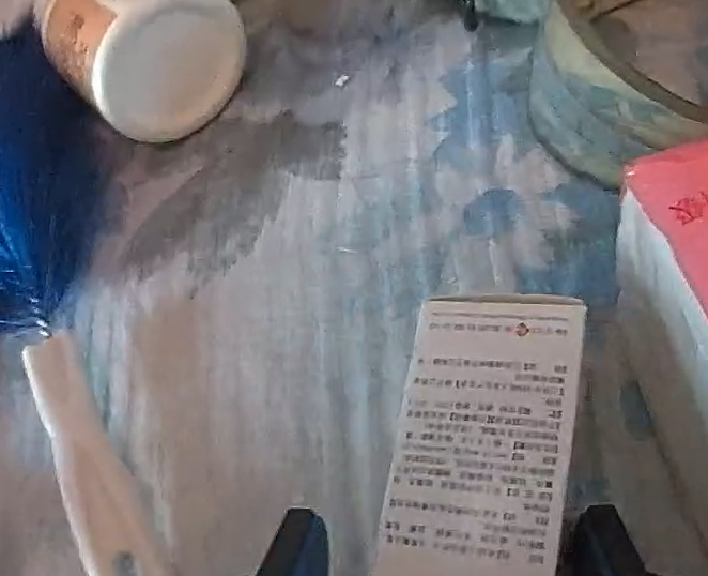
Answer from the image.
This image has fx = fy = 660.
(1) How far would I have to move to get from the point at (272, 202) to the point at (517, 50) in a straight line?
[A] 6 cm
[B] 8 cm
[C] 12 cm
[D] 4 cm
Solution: [B] 8 cm
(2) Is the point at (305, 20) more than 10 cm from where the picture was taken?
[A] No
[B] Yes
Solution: [B] Yes
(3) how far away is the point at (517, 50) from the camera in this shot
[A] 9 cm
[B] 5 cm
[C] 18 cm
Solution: [C] 18 cm
